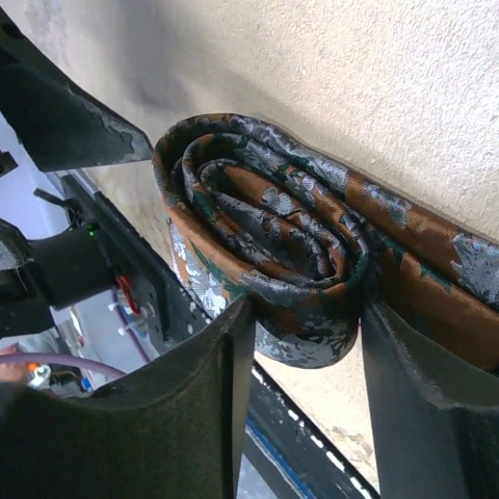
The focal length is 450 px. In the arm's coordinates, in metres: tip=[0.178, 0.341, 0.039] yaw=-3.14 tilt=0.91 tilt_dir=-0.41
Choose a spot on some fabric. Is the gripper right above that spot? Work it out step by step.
Fabric: at (293, 234)
Going straight down, the gripper lands at: (367, 271)
Gap right in the image ≈ -0.009 m
Gap up in the image ≈ 0.022 m
Image right, in the arm's axes = (cos(yaw), sin(yaw)) = (cos(-3.14), sin(-3.14)) = (-1.000, -0.002)
Image up, in the arm's axes = (-sin(yaw), cos(yaw)) = (0.002, -1.000)
Move = gap right × image right + gap up × image up = -0.009 × (-1.000, -0.002) + 0.022 × (0.002, -1.000) = (0.009, -0.022) m
Target = tip + move = (0.178, 0.341) + (0.009, -0.022) = (0.187, 0.319) m
Distance to move = √(0.009² + (-0.022)²) = 0.024 m
Lined up (within 0.02 m)? 0.024 ≥ 0.02, so no
